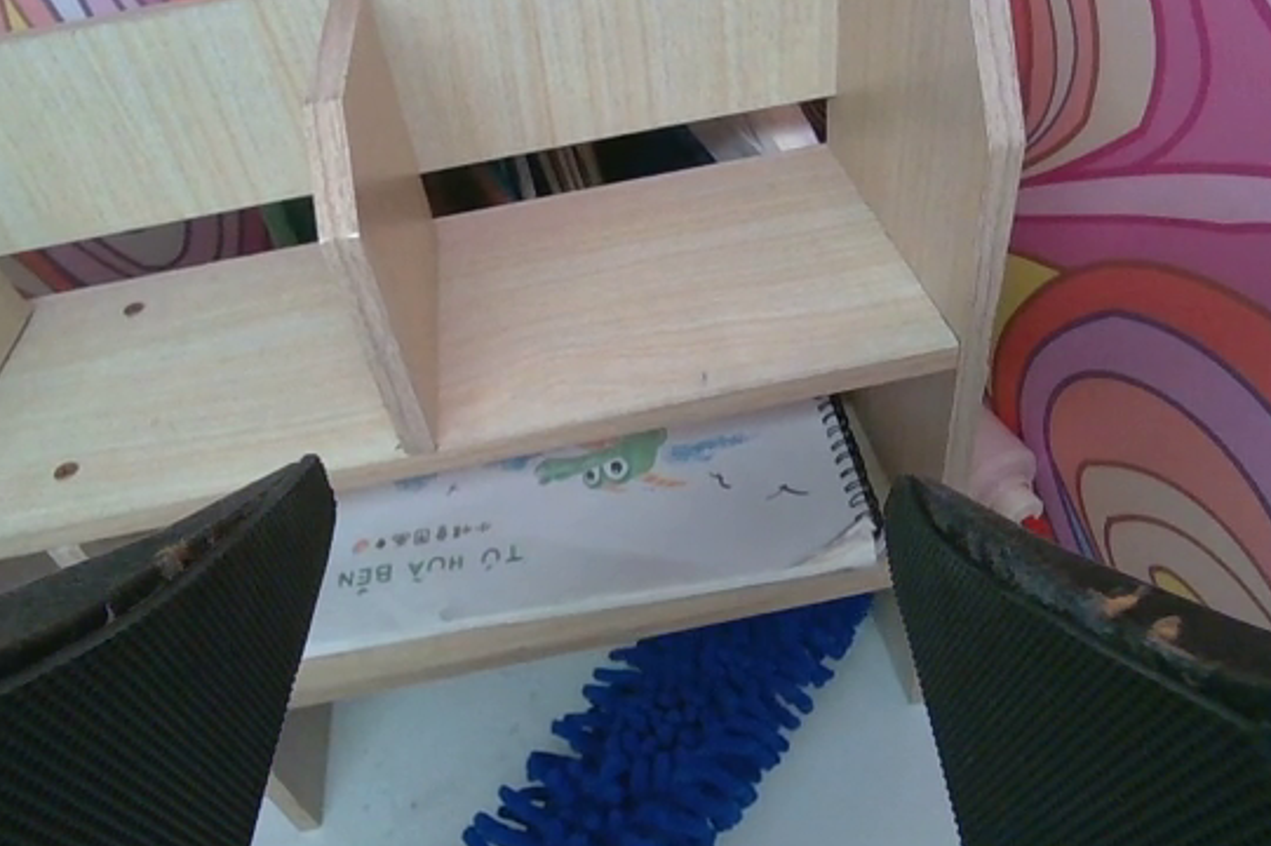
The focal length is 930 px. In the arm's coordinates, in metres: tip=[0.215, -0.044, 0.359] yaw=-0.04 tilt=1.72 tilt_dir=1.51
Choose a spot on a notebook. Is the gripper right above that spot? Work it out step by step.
Notebook: pixel (670, 511)
Going straight down, the gripper lands at: (672, 789)
Gap right in the image ≈ -0.004 m
Gap up in the image ≈ 0.174 m
Image right, in the arm's axes = (cos(yaw), sin(yaw)) = (cos(-0.04), sin(-0.04)) = (0.999, -0.040)
Image up, in the arm's axes = (-sin(yaw), cos(yaw)) = (0.040, 0.999)
Move = gap right × image right + gap up × image up = -0.004 × (0.999, -0.040) + 0.174 × (0.040, 0.999) = (0.003, 0.174) m
Target = tip + move = (0.215, -0.044) + (0.003, 0.174) = (0.218, 0.130) m
Length of the move = √(0.003² + 0.174²) = 0.174 m
Lined up (within 0.02 m)? 0.174 ≥ 0.02, so no
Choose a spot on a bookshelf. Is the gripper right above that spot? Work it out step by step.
Bookshelf: pixel (414, 344)
Going straight down, the gripper lands at: (672, 789)
Gap right in the image ≈ -0.077 m
Gap up in the image ≈ 0.137 m
Image right, in the arm's axes = (cos(yaw), sin(yaw)) = (cos(-0.04), sin(-0.04)) = (0.999, -0.040)
Image up, in the arm's axes = (-sin(yaw), cos(yaw)) = (0.040, 0.999)
Move = gap right × image right + gap up × image up = -0.077 × (0.999, -0.040) + 0.137 × (0.040, 0.999) = (-0.071, 0.140) m
Target = tip + move = (0.215, -0.044) + (-0.071, 0.140) = (0.144, 0.096) m
Length of the move = √((-0.071)² + 0.140²) = 0.157 m
Lined up (within 0.02 m)? 0.157 ≥ 0.02, so no
